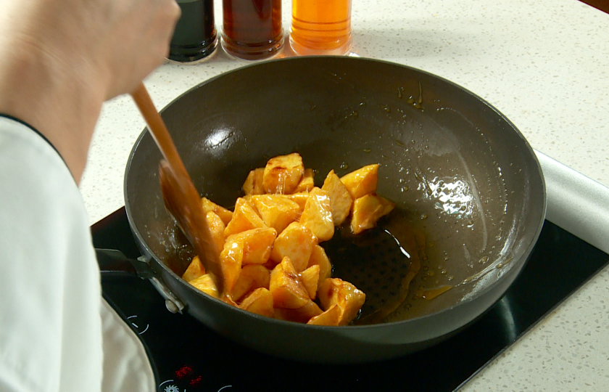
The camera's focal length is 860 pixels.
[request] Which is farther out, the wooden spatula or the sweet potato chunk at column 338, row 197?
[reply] the sweet potato chunk
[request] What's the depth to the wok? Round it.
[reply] about 0.81 m
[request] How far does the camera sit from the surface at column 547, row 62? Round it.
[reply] about 0.91 m
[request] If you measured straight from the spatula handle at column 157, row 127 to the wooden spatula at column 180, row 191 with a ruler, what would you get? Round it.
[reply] about 0.07 m
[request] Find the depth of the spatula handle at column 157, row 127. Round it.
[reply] about 0.55 m
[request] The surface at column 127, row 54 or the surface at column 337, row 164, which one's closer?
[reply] the surface at column 127, row 54
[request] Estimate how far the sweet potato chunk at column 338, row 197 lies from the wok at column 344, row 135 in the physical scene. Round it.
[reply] about 0.08 m
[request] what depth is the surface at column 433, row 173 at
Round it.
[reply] about 0.78 m
